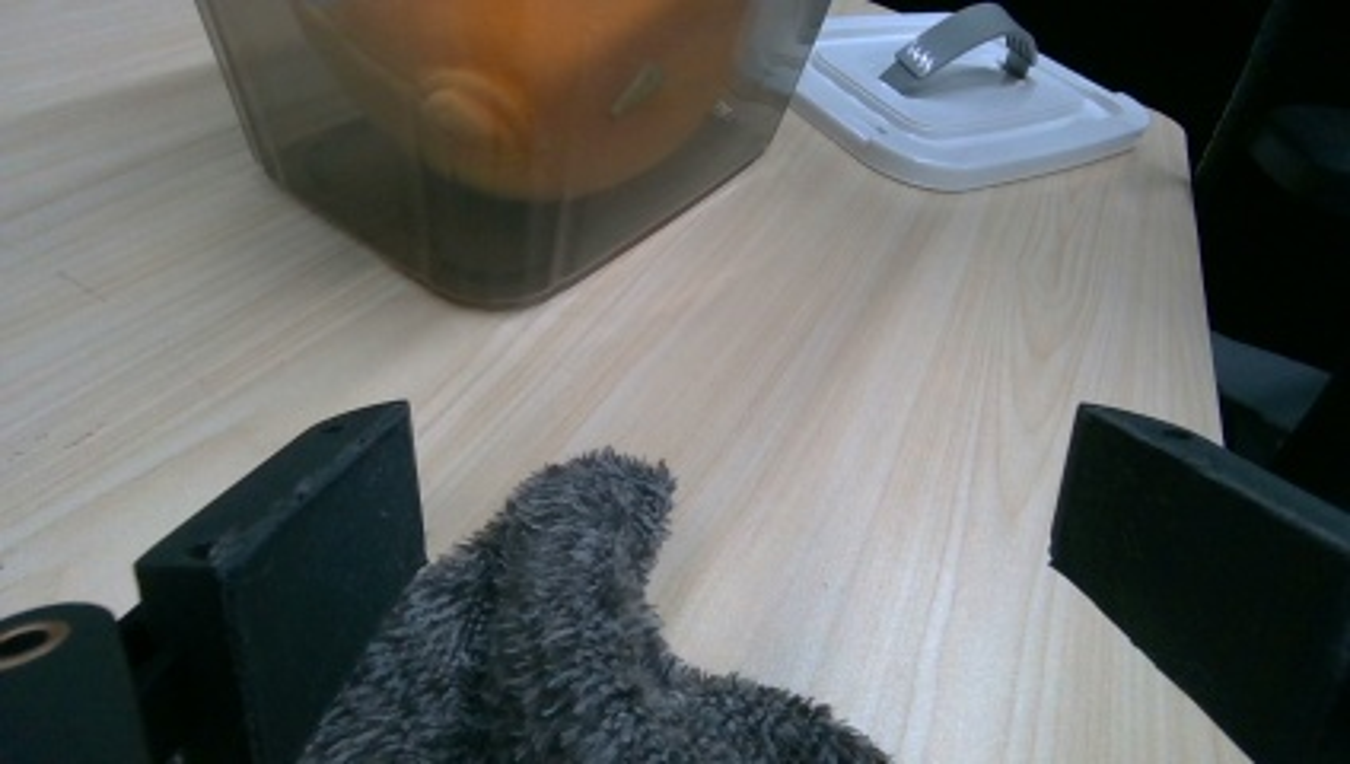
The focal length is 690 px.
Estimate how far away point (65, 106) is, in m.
0.246
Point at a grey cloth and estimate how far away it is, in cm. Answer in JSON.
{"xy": [517, 670], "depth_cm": 10.9}
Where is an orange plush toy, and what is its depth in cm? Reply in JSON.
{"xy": [542, 93], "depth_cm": 16.0}
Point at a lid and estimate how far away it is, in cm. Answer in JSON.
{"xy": [1001, 119], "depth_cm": 37.9}
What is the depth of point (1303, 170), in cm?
33.1
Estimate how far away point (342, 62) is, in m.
0.173
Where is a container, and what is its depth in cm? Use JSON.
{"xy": [498, 132], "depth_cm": 16.7}
